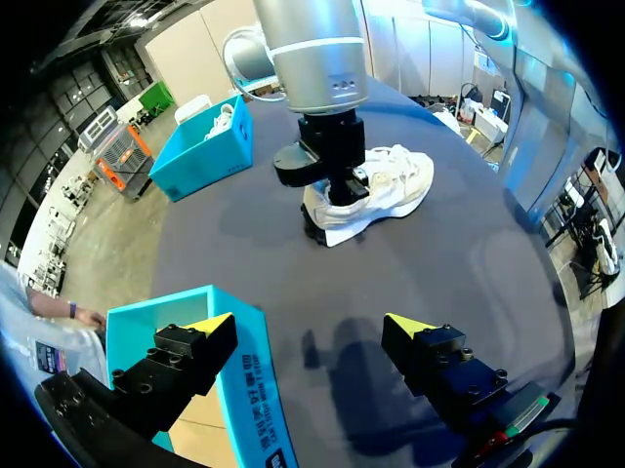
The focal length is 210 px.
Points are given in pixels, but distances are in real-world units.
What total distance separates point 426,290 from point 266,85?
6.254ft

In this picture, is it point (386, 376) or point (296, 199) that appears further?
point (296, 199)

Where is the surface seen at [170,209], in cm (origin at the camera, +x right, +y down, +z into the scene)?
(-46.0, -9.8, 56.1)

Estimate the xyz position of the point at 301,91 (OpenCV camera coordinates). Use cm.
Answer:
(-0.9, -14.3, 16.2)

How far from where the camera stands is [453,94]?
1783 mm

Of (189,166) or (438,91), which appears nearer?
(189,166)

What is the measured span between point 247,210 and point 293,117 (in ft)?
1.462

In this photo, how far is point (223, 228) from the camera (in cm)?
45.3

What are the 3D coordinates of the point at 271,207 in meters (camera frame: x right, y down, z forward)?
(-0.086, -0.071, 0.450)

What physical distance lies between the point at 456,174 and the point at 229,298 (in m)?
0.533

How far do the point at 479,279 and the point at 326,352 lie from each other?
0.960 feet

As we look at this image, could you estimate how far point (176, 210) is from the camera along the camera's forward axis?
548mm

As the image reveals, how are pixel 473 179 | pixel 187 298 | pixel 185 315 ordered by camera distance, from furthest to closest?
pixel 473 179, pixel 185 315, pixel 187 298

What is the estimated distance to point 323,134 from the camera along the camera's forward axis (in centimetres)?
20.5

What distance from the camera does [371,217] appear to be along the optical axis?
35.5 centimetres

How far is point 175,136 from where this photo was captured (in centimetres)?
61.4

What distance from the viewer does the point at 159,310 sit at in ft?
0.772

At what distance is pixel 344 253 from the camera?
1.171 ft

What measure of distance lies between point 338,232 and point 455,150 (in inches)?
16.95

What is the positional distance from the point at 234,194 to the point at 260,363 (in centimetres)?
41.1

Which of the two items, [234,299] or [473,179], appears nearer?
[234,299]

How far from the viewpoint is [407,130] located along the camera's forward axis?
1.660 ft

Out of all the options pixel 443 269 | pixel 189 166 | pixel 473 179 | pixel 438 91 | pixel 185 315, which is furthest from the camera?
pixel 438 91
